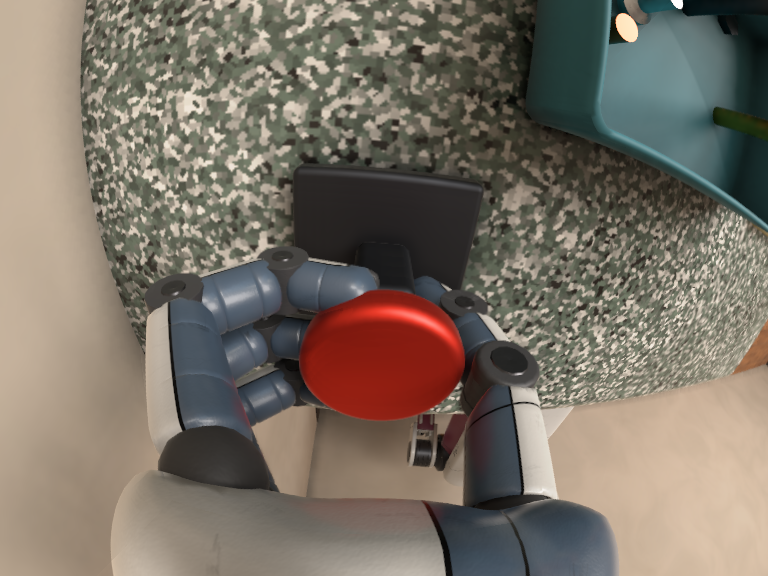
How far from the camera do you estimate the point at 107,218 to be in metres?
0.15

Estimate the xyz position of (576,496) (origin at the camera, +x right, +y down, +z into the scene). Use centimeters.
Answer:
(92.9, 100.6, 107.9)

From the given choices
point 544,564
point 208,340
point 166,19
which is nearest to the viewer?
point 544,564

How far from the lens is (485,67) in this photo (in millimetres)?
116

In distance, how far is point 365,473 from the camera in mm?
1207

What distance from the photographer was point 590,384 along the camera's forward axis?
0.24m

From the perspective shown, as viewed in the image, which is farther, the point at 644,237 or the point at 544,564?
the point at 644,237

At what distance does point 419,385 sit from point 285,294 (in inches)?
1.94

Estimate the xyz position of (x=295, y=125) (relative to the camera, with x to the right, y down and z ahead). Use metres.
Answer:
(-0.042, -0.077, 0.132)

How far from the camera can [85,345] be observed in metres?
0.14

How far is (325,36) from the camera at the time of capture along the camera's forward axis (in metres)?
0.11

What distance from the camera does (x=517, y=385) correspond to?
0.266 ft

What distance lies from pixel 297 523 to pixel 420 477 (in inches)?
56.77

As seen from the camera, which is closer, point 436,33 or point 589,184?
point 436,33

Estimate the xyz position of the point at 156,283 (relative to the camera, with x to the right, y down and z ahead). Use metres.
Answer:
(-0.062, -0.001, 0.070)

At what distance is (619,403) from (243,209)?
2311 millimetres

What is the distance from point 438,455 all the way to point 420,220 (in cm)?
90.4

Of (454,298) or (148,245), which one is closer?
(454,298)

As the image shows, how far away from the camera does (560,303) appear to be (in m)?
0.19

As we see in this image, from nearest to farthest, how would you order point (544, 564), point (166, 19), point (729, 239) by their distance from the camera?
point (544, 564)
point (166, 19)
point (729, 239)

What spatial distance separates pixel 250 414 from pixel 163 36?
18.9 centimetres

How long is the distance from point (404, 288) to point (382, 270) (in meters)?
0.01

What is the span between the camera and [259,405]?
0.328 ft
